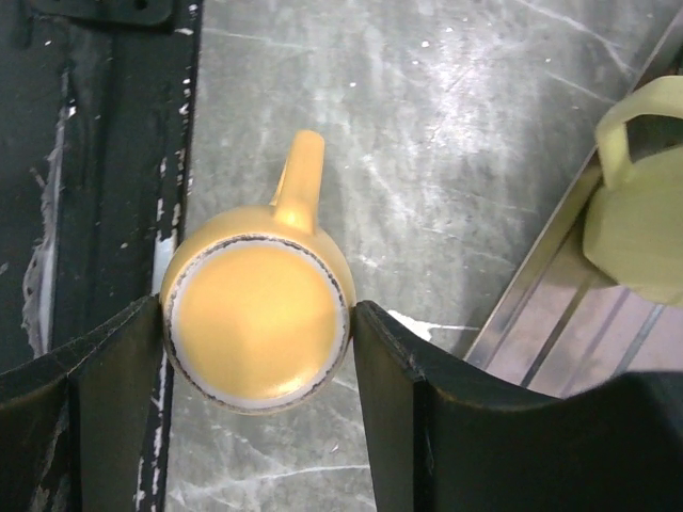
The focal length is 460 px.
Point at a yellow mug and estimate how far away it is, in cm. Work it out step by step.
Pixel: (257, 293)
Opposite edges: (161, 297), (345, 259)
Span in pixels = √((345 − 161)² + (297 − 259)²) = 188 px
Actual span ≈ 5.9 cm
Distance from the camera = focal length × actual span / span in pixels = 460 × 5.9 / 188 = 14.4 cm
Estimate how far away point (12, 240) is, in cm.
23.0
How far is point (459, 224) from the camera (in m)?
0.249
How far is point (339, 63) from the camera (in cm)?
24.2
